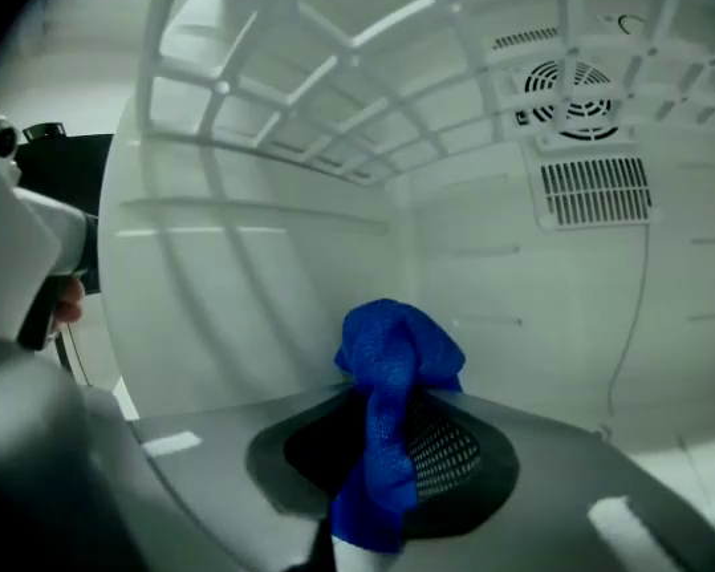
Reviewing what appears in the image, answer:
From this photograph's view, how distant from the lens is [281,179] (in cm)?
10.4

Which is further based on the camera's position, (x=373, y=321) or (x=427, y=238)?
(x=427, y=238)

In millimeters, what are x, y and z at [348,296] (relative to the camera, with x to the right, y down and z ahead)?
(-6, 7, 139)

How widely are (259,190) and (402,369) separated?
112mm

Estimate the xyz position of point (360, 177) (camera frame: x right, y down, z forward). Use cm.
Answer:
(0.0, -8.7, 15.0)

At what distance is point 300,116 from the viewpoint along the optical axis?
74mm

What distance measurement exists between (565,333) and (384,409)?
0.149 metres

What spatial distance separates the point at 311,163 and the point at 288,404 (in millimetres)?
132

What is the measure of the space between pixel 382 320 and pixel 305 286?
5.0 centimetres

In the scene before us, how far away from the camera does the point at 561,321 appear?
105 mm

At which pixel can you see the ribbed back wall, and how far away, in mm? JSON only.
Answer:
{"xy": [529, 296], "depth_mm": 121}

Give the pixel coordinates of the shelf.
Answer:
(357,69)

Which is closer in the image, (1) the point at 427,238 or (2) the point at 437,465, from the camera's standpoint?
(2) the point at 437,465

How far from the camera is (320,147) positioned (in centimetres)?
10.2

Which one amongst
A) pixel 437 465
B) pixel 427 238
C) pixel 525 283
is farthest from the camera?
pixel 427 238

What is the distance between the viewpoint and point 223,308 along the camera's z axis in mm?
83

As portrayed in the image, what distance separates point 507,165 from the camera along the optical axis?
117 mm

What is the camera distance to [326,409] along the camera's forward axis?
0.075m

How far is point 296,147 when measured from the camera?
10.8cm
